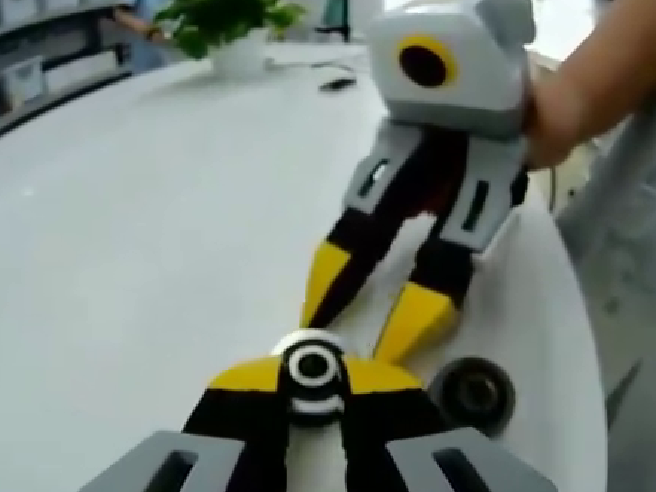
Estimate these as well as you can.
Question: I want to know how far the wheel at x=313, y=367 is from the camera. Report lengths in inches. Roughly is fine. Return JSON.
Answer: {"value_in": 5}

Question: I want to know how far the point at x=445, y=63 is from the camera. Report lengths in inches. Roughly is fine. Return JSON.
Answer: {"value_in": 4}

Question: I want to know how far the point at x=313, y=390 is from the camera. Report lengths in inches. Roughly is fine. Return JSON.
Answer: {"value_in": 5}

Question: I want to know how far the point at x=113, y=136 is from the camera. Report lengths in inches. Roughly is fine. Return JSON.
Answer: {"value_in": 15}

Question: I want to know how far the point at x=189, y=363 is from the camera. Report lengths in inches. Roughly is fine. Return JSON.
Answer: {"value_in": 6}

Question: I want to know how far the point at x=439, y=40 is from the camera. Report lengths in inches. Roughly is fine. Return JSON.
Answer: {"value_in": 4}

